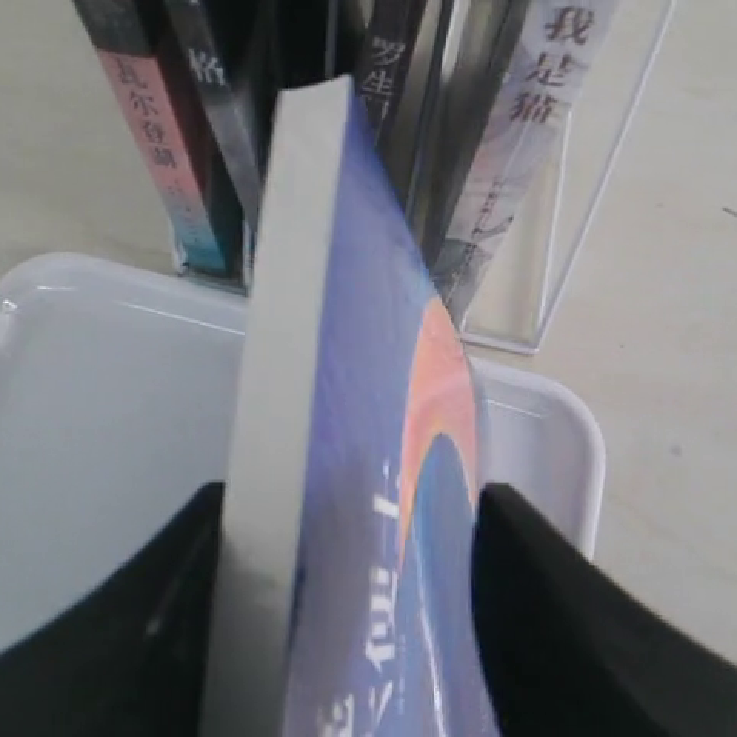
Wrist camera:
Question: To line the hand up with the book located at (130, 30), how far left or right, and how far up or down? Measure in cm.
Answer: Correction is 5.7 cm left and 7.7 cm up.

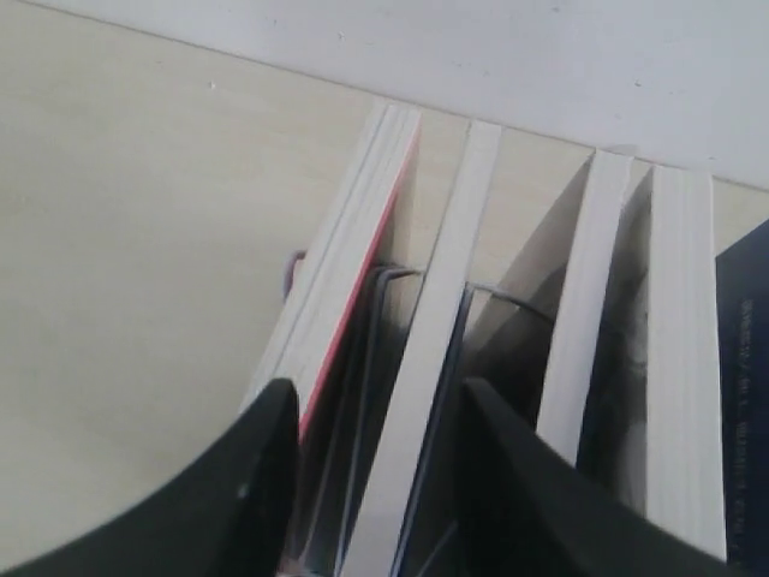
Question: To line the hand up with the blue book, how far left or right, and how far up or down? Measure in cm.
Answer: Correction is 12.2 cm right and 0.2 cm up.

